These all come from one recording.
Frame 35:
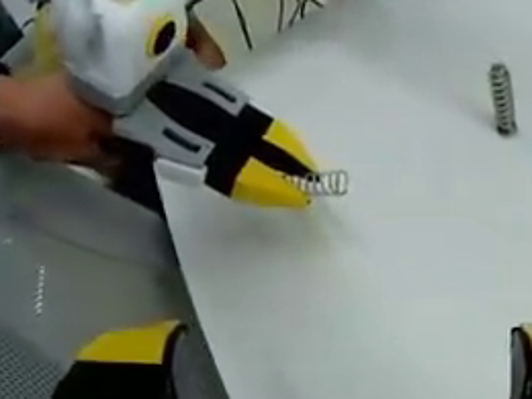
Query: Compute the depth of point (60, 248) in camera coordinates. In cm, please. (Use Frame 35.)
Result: about 33.0 cm
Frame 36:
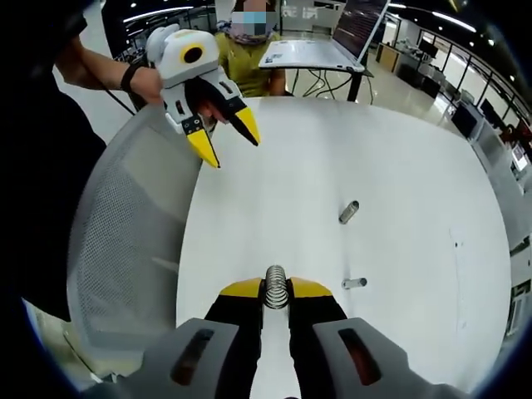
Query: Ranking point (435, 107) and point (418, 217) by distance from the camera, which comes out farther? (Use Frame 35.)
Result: point (435, 107)
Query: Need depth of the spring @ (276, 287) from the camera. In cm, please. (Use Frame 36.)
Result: about 11.1 cm
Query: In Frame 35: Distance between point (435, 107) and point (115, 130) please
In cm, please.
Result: about 25.6 cm
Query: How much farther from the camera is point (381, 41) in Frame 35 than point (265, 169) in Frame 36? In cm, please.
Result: 12.7 cm
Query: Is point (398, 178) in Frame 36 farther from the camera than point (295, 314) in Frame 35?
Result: yes
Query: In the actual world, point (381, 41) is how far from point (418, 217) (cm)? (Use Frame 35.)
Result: about 26.5 cm
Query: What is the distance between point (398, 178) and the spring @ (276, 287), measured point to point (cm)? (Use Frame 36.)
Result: about 36.5 cm
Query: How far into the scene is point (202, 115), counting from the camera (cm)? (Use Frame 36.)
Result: about 20.5 cm
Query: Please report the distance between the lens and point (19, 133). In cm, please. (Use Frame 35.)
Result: about 27.6 cm
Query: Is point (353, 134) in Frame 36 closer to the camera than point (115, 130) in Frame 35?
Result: no
